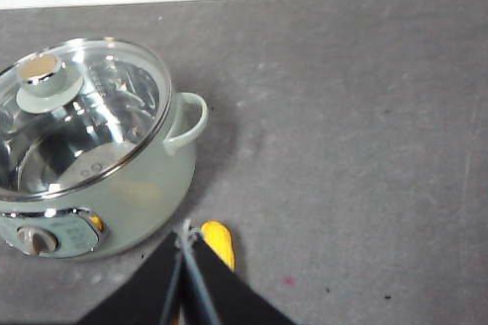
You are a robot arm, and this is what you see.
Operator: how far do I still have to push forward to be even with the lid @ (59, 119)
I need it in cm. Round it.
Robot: 41 cm in the pointing direction.
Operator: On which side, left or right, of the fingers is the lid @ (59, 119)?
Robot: Left.
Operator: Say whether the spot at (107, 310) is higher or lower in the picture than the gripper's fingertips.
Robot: The spot at (107, 310) is lower in the picture.
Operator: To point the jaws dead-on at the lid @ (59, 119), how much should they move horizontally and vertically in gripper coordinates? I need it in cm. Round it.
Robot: It's 16 cm to the left and 9 cm down in the gripper's frame.
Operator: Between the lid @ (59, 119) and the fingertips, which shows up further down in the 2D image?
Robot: The fingertips are further down in the 2D image.
